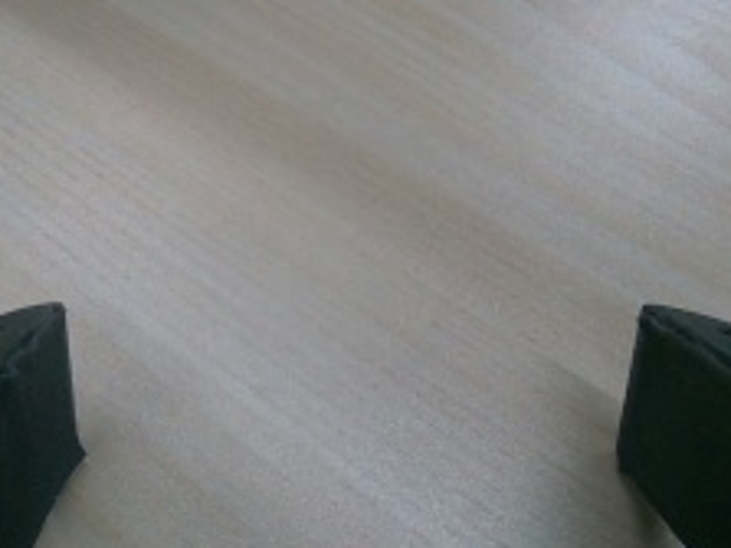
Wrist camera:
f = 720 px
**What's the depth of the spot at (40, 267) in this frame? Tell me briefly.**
Close to 11.4 cm.

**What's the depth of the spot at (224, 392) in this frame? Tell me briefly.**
Close to 10.7 cm.

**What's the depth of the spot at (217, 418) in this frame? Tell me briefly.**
Close to 10.5 cm.

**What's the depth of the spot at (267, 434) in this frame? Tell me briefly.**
Close to 10.4 cm.

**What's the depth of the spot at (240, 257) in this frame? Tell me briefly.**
Close to 11.9 cm.

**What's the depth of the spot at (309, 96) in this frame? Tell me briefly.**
Close to 13.8 cm.

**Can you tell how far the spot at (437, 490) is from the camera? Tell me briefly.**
Around 10.4 cm.

